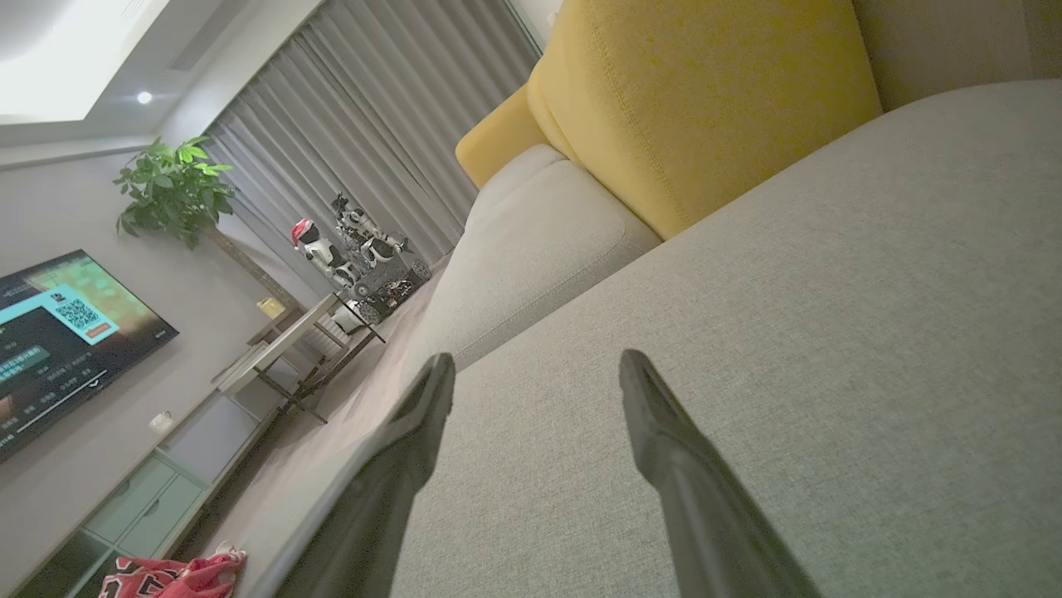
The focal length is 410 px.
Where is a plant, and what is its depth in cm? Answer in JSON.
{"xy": [169, 182], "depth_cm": 279.6}
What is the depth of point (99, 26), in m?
2.17
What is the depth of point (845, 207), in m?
0.30
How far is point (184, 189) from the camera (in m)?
2.88
